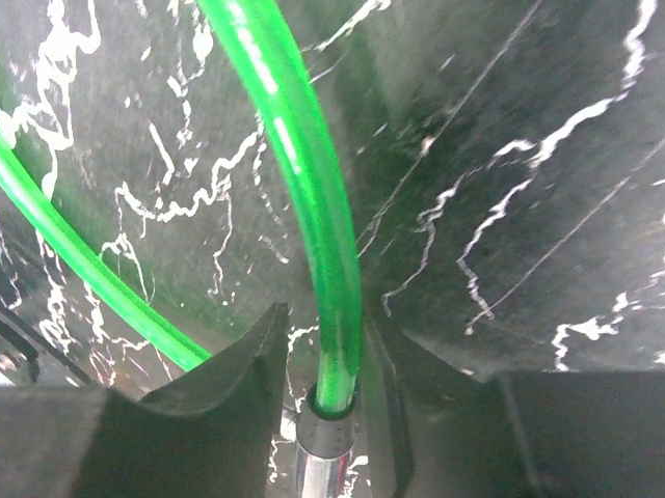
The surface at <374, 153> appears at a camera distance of 11.9 centimetres.
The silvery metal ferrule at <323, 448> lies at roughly 15.1 centimetres from the camera.
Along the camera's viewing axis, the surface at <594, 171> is 9.7 centimetres out.
